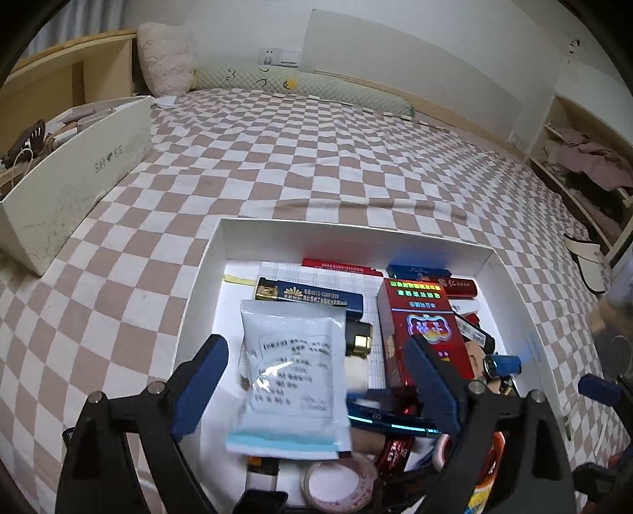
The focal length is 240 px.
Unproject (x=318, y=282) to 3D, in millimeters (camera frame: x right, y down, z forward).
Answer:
(3, 9, 195)

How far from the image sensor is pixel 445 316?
16.0cm

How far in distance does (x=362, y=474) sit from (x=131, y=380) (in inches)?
6.76

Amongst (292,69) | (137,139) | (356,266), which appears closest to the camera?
(356,266)

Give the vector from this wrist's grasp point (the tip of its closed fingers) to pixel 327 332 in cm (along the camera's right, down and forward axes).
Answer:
(0.9, 0.3, 1.7)

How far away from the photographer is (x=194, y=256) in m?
0.220

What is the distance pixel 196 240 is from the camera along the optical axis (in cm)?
23.2

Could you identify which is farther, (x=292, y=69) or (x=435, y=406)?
(x=292, y=69)

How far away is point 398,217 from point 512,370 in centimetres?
24.1

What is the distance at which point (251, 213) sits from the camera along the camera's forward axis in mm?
270

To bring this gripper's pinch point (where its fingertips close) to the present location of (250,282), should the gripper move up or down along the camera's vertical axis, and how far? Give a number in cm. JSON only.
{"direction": "up", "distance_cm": 2.4}

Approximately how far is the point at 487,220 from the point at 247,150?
46.8 cm

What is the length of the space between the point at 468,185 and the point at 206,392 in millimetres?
626

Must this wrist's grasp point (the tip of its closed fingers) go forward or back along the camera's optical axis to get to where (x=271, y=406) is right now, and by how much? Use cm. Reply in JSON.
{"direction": "back", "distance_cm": 2.3}

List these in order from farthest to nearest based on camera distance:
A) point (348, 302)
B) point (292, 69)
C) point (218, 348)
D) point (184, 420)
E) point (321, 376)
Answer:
1. point (292, 69)
2. point (348, 302)
3. point (321, 376)
4. point (218, 348)
5. point (184, 420)

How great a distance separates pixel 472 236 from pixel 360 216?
0.204 metres

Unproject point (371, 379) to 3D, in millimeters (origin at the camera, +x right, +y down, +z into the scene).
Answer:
(39, 73, 150)

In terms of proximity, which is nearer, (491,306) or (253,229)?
(253,229)

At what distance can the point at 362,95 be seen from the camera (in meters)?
0.741

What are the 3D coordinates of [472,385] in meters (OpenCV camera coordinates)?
(0.056, 0.041, 0.066)

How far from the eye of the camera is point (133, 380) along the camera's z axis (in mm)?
131

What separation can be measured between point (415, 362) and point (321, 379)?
56 mm

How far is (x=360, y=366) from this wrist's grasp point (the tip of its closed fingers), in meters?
0.048

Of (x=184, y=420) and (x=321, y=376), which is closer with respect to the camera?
(x=184, y=420)

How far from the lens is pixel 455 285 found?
226 millimetres

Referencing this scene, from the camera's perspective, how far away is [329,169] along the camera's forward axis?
1.190ft

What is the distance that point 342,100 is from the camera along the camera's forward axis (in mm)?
742
